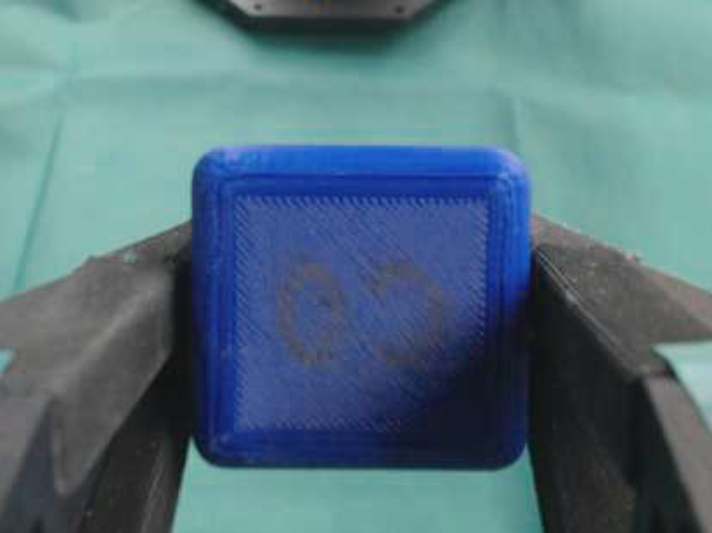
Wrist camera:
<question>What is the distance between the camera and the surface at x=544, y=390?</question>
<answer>14.3 centimeters</answer>
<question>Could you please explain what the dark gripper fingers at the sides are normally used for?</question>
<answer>They are normally used for grasping and holding objects.</answer>
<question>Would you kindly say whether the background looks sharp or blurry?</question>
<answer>The background looks blurry and out of focus.</answer>
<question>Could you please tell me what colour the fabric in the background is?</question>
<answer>The fabric in the background is a teal green.</answer>
